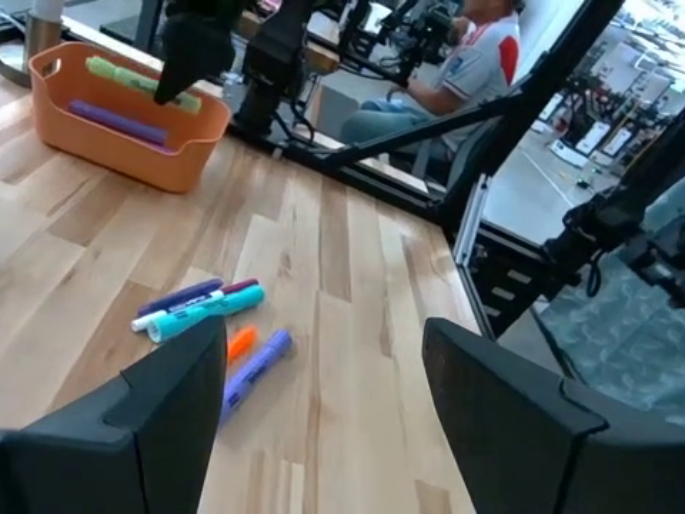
Cropping away the half of the image without the teal marker at x=163, y=323, which half would be kept, left or right?
=> left
If each half of the frame held a separate inventory, which half's inventory, right or left, would contain the smooth orange bin at x=169, y=170?
=> left
